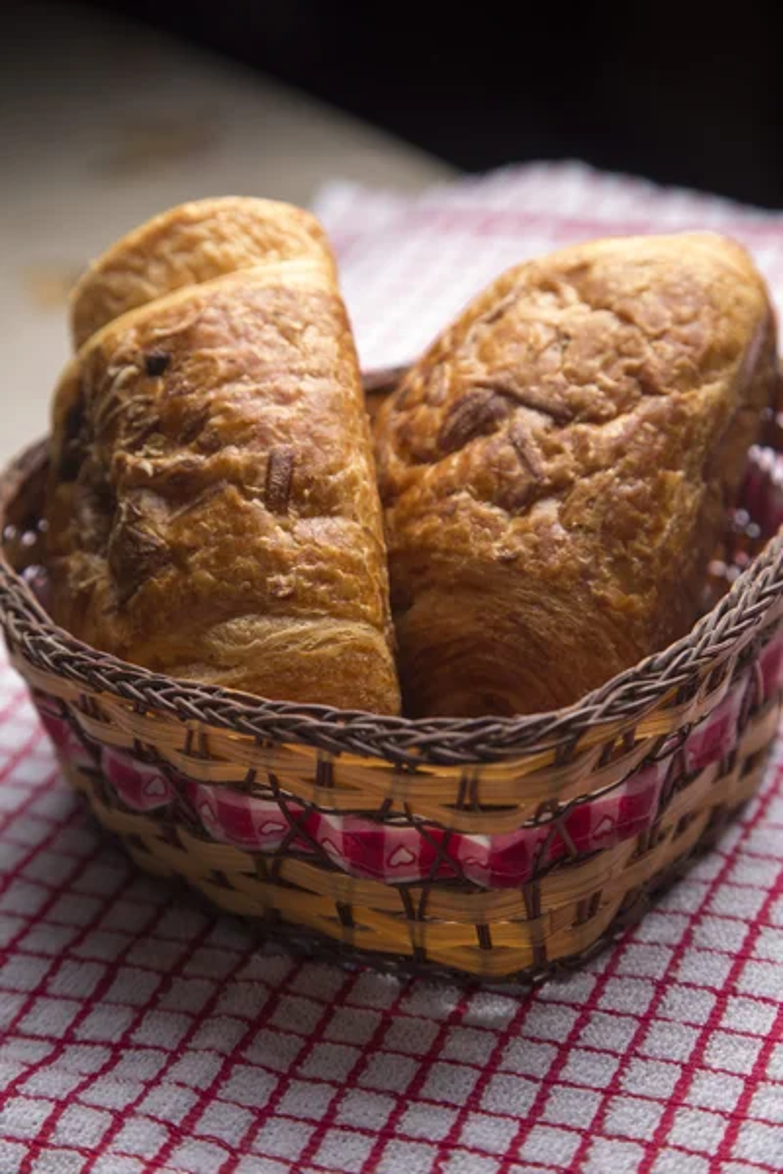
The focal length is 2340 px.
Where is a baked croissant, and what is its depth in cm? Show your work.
Position in the image: (220, 464)
Edge pixels: (184, 206), (263, 695)
Span in pixels = √((263 − 184)² + (695 − 206)²) = 495 px
Actual span ≈ 10.5 cm
Depth = focal length × actual span ÷ span in pixels = 2340 × 10.5 ÷ 495 = 49.6 cm
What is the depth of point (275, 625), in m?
0.48
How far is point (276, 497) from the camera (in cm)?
48.5
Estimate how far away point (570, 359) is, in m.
0.51
